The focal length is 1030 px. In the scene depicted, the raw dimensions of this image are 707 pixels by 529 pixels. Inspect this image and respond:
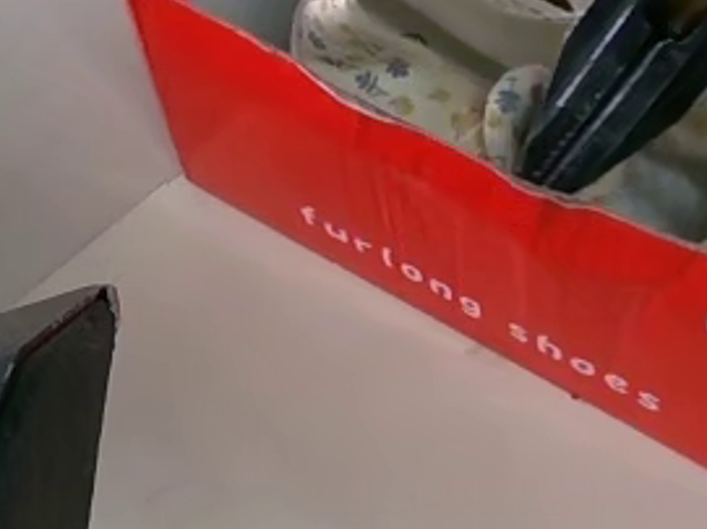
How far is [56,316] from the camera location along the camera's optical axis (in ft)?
0.29

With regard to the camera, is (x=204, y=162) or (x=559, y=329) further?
(x=204, y=162)

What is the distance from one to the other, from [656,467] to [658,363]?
0.03 meters

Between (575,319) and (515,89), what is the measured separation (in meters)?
0.06

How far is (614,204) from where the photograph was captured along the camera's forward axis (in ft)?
0.78

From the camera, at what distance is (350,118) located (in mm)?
222

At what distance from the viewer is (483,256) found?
0.773ft

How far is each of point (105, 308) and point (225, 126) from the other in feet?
0.55

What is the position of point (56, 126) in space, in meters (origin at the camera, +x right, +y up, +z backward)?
(-0.093, 0.043, -0.317)

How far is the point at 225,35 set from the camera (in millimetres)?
227

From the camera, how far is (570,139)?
0.754ft

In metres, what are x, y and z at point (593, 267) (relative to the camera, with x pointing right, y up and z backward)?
(0.049, 0.000, -0.214)

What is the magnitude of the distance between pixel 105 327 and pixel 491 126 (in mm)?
166

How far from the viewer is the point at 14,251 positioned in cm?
29.1

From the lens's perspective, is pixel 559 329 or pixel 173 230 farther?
pixel 173 230

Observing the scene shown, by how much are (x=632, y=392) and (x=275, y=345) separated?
92 millimetres

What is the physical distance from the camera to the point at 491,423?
0.26 meters

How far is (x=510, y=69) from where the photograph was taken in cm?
26.5

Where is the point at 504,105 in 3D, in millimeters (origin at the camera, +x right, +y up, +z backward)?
(36, 39, -251)

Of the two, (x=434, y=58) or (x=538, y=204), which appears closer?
(x=538, y=204)

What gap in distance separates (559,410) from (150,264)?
119mm
